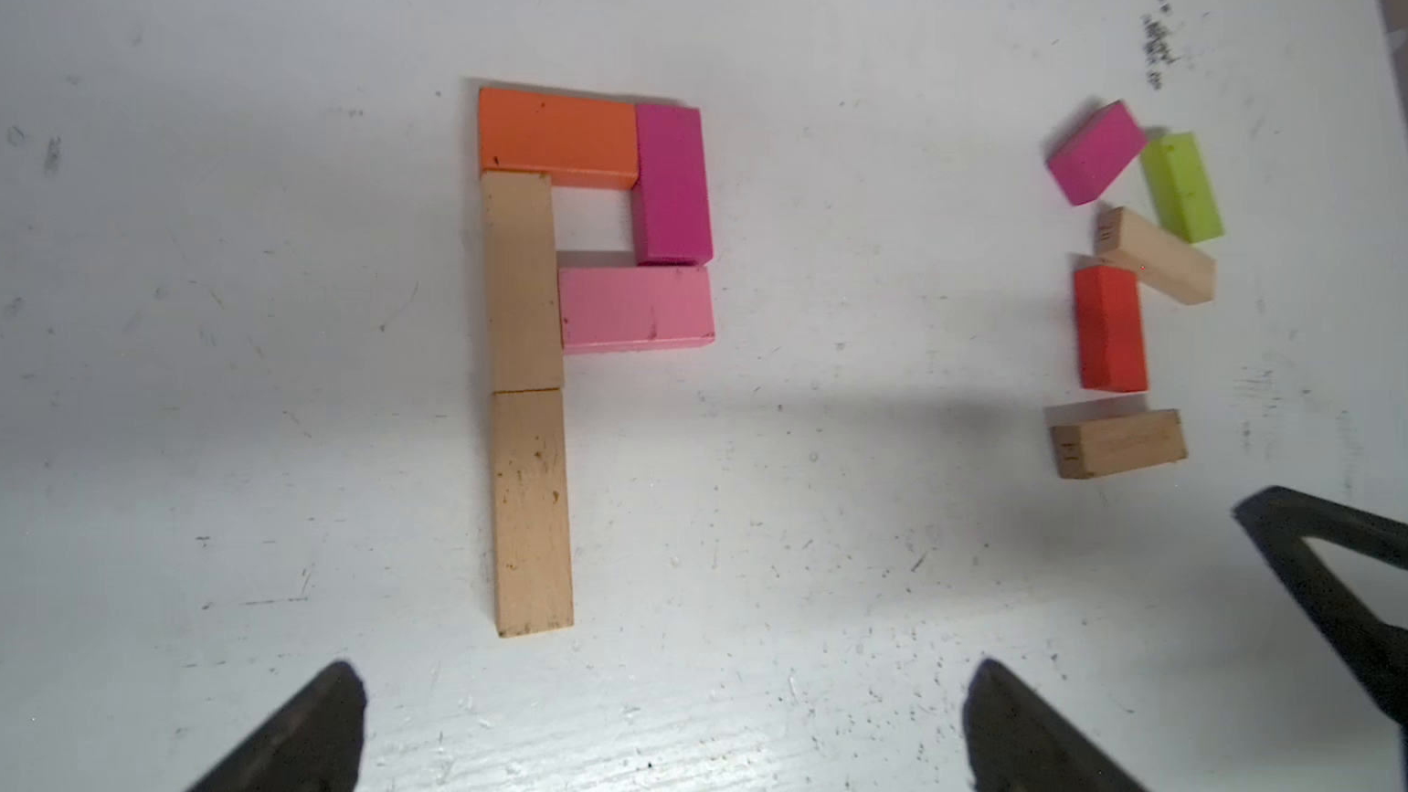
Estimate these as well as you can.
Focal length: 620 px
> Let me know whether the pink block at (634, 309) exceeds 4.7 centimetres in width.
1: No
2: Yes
1
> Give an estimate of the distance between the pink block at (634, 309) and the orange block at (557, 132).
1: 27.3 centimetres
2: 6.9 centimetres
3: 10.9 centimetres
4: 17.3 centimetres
2
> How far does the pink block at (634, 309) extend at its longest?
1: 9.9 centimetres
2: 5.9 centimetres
2
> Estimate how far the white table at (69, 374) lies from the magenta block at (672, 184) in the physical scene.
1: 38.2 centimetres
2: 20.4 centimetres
2
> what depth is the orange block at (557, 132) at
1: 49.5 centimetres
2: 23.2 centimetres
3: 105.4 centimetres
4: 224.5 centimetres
2
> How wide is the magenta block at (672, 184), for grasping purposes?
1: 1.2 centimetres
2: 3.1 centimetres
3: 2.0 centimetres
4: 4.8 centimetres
2
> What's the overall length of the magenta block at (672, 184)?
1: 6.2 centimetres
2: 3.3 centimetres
1
